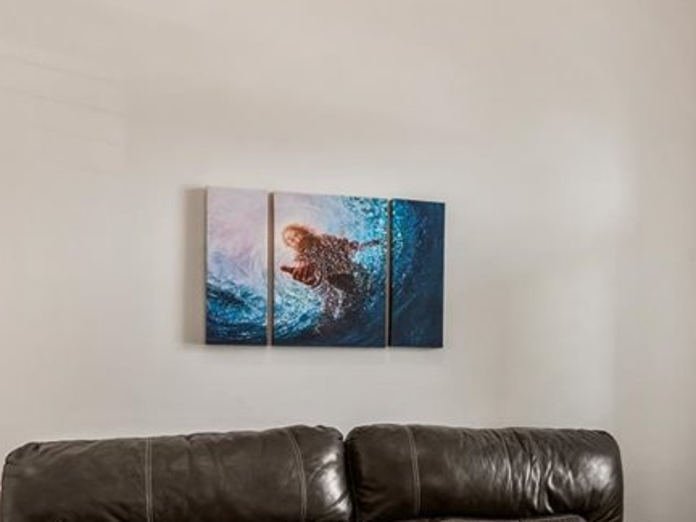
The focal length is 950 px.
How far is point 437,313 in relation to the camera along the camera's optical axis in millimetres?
3923

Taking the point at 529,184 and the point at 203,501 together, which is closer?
the point at 203,501

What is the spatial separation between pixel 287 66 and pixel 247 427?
1428mm

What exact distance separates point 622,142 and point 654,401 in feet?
3.89

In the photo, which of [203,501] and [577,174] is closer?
[203,501]

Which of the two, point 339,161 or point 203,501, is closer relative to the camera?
point 203,501

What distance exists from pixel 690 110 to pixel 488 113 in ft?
3.34

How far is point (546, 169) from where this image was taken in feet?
13.7

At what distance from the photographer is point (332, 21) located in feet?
13.3

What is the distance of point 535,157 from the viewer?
13.7ft

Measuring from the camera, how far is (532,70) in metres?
4.23

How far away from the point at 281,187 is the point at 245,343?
2.08ft

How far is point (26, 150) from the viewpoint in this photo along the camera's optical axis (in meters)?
3.68

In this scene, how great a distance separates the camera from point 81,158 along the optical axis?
372 centimetres

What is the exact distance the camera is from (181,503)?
310 cm

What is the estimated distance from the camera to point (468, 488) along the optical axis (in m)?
3.36

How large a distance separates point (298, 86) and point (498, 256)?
1.06 metres

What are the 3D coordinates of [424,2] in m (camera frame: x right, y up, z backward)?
(0.34, 1.05, -4.14)

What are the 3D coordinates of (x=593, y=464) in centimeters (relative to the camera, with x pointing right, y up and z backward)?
(96, -79, -354)

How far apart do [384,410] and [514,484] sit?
0.67 metres

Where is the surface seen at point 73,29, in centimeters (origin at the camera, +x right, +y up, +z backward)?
(-96, 81, -377)
